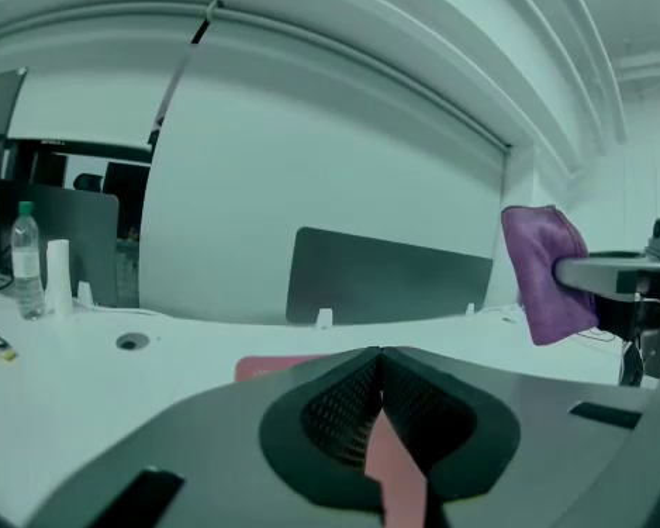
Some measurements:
Estimate depth: the cloth near [545, 269]. 12.9 cm
how far away is the spot at [338, 110] from the camera in this shot 69.0 cm
please estimate depth for the spot at [370, 75] 68.2 cm
Find the real distance, not the image one, between the spot at [338, 110] and the cloth near [545, 269]. 83.0 cm
how far between the spot at [208, 299] and the spot at [382, 434] 67.4 cm
Which is further into the scene, the spot at [514, 365] or the spot at [505, 90]? The spot at [505, 90]
Which has the larger depth value, the spot at [208, 299] or the spot at [382, 434]? The spot at [208, 299]
What's the depth of the spot at [194, 217] in this frame? 65.0 cm
